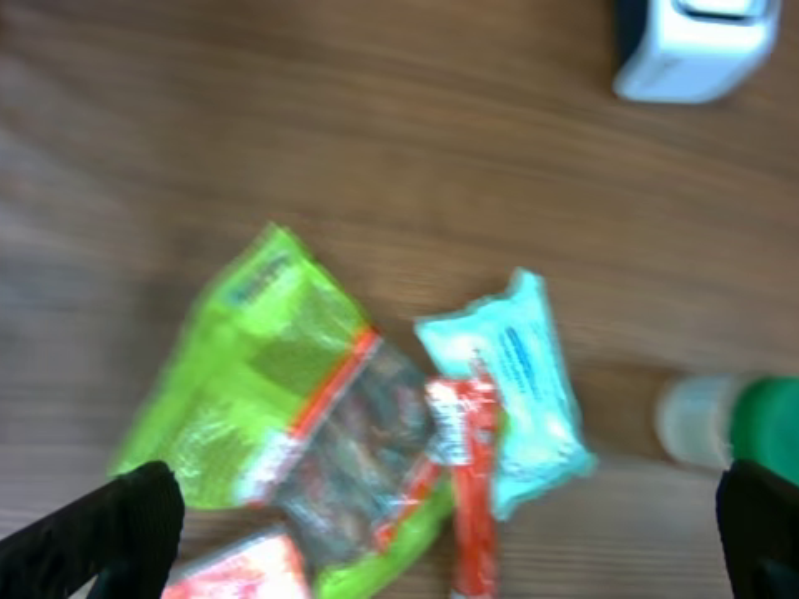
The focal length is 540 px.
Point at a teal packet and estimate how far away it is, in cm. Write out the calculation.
Location: (501, 330)
Endpoints: (478, 301), (556, 485)
Apparent size = sqrt((556 - 478)**2 + (485 - 301)**2) = 200 px
Physical size ~ 11.5 cm
Depth = focal length * physical size / apparent size = 540 * 11.5 / 200 = 31.1 cm
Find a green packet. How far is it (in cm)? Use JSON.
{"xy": [287, 418], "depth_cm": 25.9}
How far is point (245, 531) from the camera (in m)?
0.28
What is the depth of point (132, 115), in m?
0.29
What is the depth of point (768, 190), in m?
0.41
